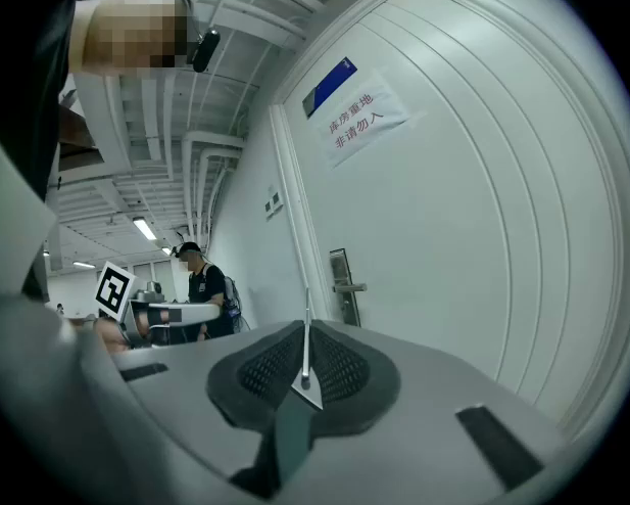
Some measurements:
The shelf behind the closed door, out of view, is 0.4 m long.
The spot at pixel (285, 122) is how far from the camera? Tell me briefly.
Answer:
That's 66.7 cm.
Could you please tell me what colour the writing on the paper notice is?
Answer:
Red
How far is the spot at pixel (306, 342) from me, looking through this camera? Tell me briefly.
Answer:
Around 9.7 cm.
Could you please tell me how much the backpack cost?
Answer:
I'm afraid the photo can't tell me how much the backpack cost.
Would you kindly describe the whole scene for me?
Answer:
A gripper is in front of a closed white door that has a paper notice with Chinese writing and a lever handle. To the left, a person wearing a cap and a backpack stands in a room with exposed white pipes and ceiling lights. A black-and-white square marker is also visible on the left.
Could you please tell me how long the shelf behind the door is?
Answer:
0.4 m
